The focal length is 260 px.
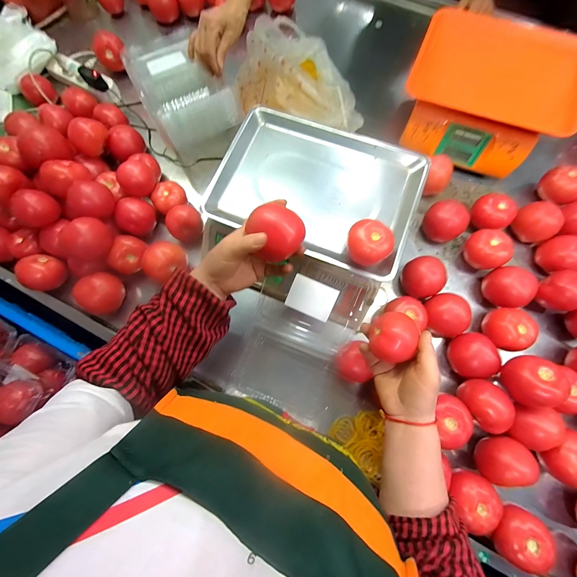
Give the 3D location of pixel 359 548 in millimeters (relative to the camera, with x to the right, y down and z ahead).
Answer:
(54, 198, 201)

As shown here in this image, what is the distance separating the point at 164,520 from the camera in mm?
182

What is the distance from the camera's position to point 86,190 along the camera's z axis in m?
0.458

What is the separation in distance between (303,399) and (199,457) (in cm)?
27.4

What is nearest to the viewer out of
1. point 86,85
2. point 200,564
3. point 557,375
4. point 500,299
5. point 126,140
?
point 200,564

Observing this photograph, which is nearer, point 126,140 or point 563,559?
point 563,559

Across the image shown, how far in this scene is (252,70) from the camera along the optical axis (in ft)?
1.961

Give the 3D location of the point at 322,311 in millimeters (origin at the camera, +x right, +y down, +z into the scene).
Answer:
(60, 40, 461)

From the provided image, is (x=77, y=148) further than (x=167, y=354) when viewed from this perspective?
Yes

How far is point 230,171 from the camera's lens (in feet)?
1.514

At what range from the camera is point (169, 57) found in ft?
1.868

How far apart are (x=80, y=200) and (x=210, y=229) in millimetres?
230

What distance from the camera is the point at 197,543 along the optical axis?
0.179m

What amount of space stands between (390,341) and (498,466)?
0.271m

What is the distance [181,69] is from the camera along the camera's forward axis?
1.870 ft

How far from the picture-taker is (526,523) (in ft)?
1.222

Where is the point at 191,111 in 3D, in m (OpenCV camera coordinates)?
(-0.180, -0.330, 0.492)

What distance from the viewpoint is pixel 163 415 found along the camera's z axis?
0.817ft

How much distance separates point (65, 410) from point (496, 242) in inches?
25.86

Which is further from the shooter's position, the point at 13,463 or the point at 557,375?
the point at 557,375

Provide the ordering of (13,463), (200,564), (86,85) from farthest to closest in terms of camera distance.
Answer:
(86,85), (13,463), (200,564)

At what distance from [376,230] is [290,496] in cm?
33.0

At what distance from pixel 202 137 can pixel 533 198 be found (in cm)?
70.3
